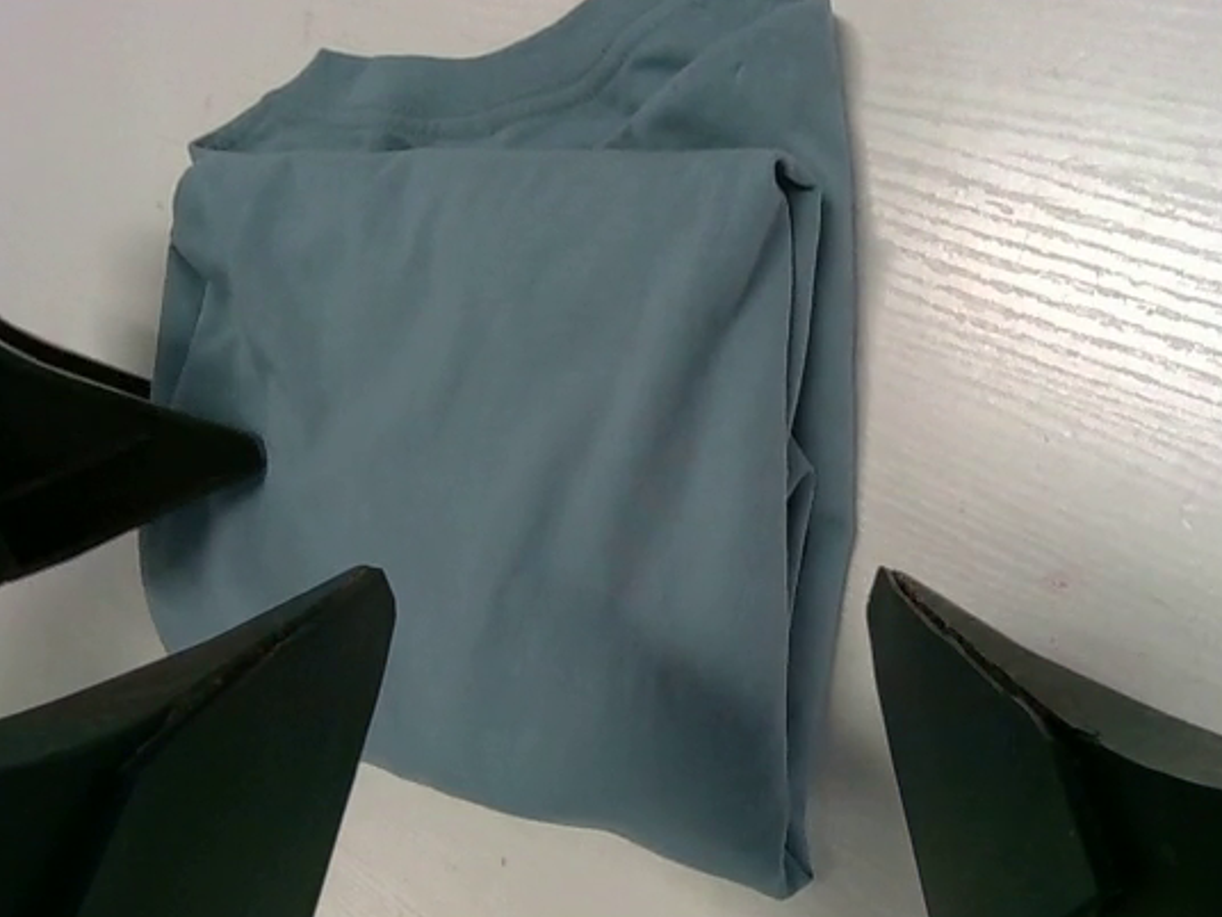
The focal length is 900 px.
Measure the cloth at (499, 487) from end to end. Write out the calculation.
Actual size: about 24.1 cm
Endpoints: (462, 795), (555, 25)
Apparent size = sqrt((555 - 462)^2 + (795 - 25)^2) = 776 px
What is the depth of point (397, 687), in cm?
26.7
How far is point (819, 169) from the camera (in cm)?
23.3
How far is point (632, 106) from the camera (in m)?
0.272
